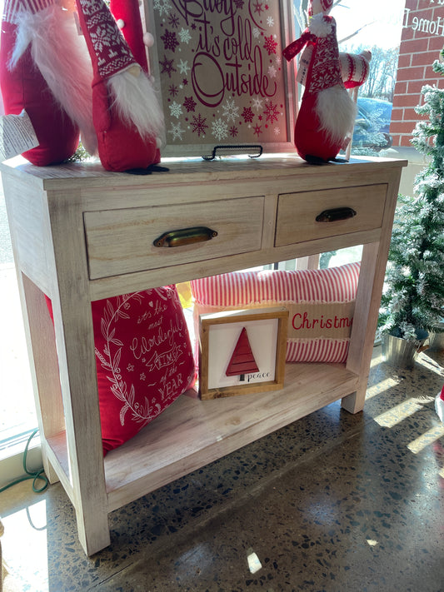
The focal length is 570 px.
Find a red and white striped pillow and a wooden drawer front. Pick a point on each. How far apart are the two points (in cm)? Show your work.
Red and white striped pillow: at (287, 296), depth ≈ 178.7 cm
Wooden drawer front: at (150, 224), depth ≈ 120.9 cm
Offset across the image ≈ 39.4 cm
Depth offset = 178.7 − 120.9 = 57.8 cm
Distance = √(offset across the image² + depth offset²) = √(39.4² + 57.8²) = 70.0 cm
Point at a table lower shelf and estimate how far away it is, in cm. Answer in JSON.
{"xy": [210, 430], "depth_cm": 152.6}
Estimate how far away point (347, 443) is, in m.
1.77
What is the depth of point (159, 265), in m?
1.24
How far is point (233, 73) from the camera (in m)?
1.50
